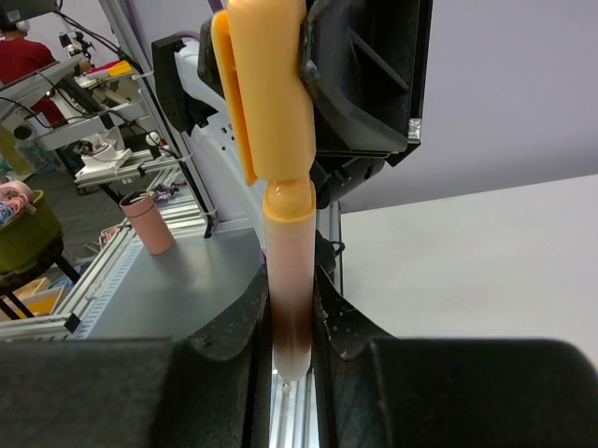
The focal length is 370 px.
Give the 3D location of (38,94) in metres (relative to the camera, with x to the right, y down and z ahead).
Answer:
(-0.483, -0.243, 0.675)

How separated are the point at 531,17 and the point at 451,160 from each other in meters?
0.266

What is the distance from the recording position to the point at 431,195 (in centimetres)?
80.0

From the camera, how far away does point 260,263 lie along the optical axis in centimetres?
71.0

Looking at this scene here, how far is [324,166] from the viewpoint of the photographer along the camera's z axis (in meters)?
0.270

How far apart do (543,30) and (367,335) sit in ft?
2.392

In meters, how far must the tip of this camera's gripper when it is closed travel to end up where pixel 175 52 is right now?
0.335

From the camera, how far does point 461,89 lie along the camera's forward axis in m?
0.660

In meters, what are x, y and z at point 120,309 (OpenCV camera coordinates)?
(-0.342, 0.163, 0.700)

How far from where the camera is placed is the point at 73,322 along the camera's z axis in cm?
68.5

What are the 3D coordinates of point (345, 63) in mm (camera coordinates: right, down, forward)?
(14, -46, 102)

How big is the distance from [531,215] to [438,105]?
256mm

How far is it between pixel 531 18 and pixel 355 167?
52.8 centimetres

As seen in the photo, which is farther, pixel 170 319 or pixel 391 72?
pixel 170 319

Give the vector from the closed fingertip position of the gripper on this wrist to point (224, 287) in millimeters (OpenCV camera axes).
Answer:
(-133, 95, 531)

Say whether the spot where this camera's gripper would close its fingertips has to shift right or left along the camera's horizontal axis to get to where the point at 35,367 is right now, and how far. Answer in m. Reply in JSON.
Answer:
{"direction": "left", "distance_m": 0.022}

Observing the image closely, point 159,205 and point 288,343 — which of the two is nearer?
point 288,343

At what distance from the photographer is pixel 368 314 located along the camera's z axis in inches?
21.76

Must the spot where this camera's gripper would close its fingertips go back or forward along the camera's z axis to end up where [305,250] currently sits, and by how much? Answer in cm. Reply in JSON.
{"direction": "back", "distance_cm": 4.8}

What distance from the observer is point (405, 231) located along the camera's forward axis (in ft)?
2.234

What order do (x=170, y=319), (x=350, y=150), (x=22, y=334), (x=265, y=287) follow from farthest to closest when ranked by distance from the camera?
(x=22, y=334) → (x=170, y=319) → (x=350, y=150) → (x=265, y=287)

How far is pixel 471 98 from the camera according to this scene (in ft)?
2.194

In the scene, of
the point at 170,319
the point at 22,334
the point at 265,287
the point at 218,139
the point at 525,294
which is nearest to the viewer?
the point at 265,287

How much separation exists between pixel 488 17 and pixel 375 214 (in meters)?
0.386

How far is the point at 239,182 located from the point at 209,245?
0.372 metres

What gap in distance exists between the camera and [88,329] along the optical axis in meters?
0.676

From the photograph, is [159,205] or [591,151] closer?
[591,151]
